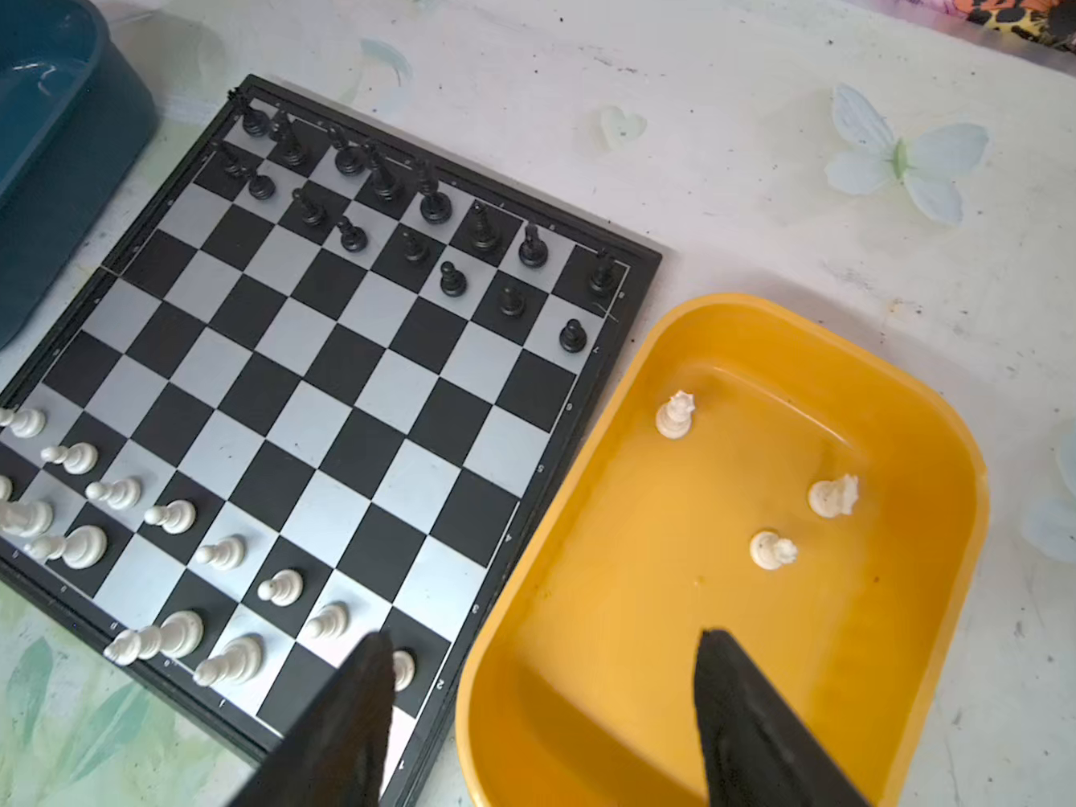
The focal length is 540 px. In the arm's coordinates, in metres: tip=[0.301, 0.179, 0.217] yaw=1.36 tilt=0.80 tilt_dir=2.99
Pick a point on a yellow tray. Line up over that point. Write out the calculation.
Yellow tray: at (623, 592)
Spot straight below the gripper: (562, 588)
Offset right in the image ≈ 0.032 m
Offset up in the image ≈ -0.002 m
Image right, in the arm's axes = (cos(yaw), sin(yaw)) = (cos(1.36), sin(1.36)) = (0.209, 0.978)
Image up, in the arm's axes = (-sin(yaw), cos(yaw)) = (-0.978, 0.209)
Move = offset right × image right + offset up × image up = 0.032 × (0.209, 0.978) + (-0.002) × (-0.978, 0.209) = (0.009, 0.031) m
New position = tip + move = (0.301, 0.179) + (0.009, 0.031) = (0.310, 0.210) m
Length of the move = √(0.009² + 0.031²) = 0.032 m
Lined up before moving (within 0.02 m)? 0.032 ≥ 0.02, so no
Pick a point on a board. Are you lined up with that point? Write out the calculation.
Board: at (321, 376)
Spot straight below the gripper: (562, 588)
Offset right in the image ≈ -0.138 m
Offset up in the image ≈ 0.108 m
Image right, in the arm's axes = (cos(yaw), sin(yaw)) = (cos(1.36), sin(1.36)) = (0.209, 0.978)
Image up, in the arm's axes = (-sin(yaw), cos(yaw)) = (-0.978, 0.209)
Move = offset right × image right + offset up × image up = -0.138 × (0.209, 0.978) + 0.108 × (-0.978, 0.209) = (-0.134, -0.112) m
New position = tip + move = (0.301, 0.179) + (-0.134, -0.112) = (0.167, 0.067) m
Length of the move = √((-0.134)² + (-0.112)²) = 0.175 m
Lined up (within 0.02 m)? 0.175 ≥ 0.02, so no
